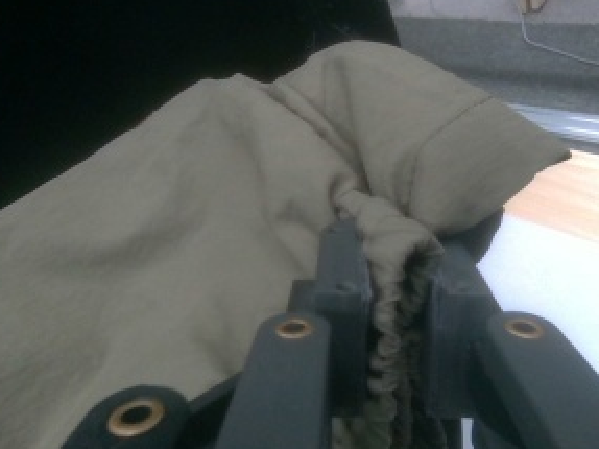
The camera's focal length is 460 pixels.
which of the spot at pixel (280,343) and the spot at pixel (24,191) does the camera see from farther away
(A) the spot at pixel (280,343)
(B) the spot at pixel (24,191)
(B)
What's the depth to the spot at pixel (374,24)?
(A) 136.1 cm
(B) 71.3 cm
(A)
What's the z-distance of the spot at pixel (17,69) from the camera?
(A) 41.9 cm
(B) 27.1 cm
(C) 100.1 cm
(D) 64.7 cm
(C)
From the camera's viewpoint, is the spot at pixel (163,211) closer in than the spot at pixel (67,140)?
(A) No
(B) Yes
(B)
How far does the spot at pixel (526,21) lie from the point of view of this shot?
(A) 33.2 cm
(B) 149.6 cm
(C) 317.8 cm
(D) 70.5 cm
(B)
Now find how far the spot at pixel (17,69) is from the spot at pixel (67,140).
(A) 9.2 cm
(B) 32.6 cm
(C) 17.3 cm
(C)
